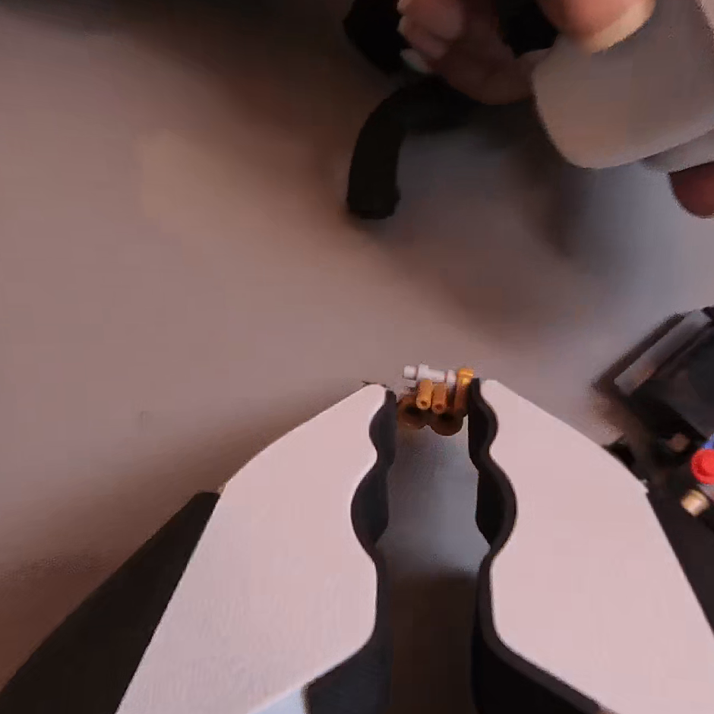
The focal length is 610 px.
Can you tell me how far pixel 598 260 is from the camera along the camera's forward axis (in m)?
0.171

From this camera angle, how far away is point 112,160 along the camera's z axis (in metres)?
0.222

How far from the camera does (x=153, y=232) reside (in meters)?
0.206

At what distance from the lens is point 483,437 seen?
116 mm

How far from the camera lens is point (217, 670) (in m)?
0.067

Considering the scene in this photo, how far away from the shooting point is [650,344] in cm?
15.8
